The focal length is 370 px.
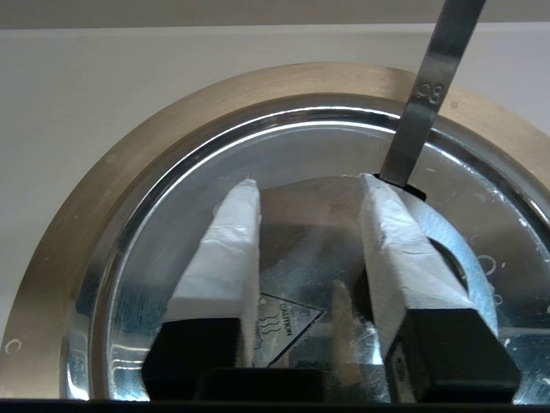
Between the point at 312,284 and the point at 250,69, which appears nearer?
the point at 312,284

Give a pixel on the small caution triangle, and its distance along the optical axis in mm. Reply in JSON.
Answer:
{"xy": [281, 320], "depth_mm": 168}

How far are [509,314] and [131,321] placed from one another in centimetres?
16.9

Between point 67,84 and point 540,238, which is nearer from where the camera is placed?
point 540,238

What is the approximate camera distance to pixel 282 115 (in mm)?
218

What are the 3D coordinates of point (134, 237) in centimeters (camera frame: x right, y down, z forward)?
(-6.9, 1.5, 18.2)

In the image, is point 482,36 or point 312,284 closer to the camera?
point 312,284

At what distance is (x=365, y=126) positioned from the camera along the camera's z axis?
8.38 inches

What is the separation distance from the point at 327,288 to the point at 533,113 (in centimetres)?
16.7

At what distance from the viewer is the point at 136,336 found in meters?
0.158

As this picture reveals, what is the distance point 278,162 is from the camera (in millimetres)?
207

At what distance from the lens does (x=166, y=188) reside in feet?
0.650

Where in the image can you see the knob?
[453,259]

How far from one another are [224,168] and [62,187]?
95mm

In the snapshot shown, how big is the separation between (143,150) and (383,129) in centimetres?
13.7

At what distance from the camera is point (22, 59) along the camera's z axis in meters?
0.263

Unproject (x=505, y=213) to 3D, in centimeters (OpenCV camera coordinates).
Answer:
(11.8, 0.3, 19.0)

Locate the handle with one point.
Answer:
(423, 103)

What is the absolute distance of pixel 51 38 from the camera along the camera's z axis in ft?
0.890

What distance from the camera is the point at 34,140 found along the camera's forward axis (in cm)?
23.0
